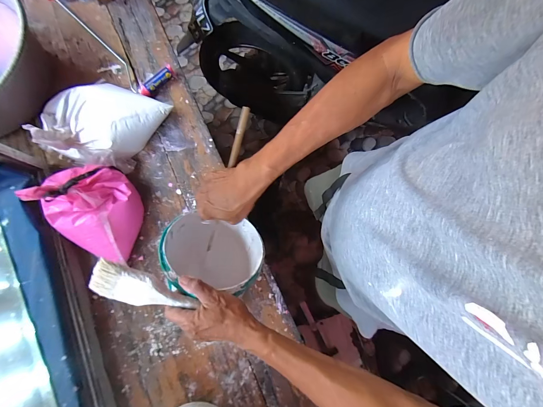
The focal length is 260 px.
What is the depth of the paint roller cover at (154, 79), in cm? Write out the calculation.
Endpoints: (140, 94), (172, 69)
Actual size ≈ 10.6 cm
Size in pixels = √((172 - 140)² + (94 - 69)²) = 41 px
Distance from the camera = focal length · actual size / size in pixels = 260 · 10.6 / 41 = 67.2 cm
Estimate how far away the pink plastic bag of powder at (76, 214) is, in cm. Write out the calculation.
Endpoints: (16, 191), (127, 262)
Actual size ≈ 28.0 cm
Size in pixels = √((127 - 16)² + (262 - 191)²) = 132 px
Distance from the camera = focal length · actual size / size in pixels = 260 · 28.0 / 132 = 55.2 cm
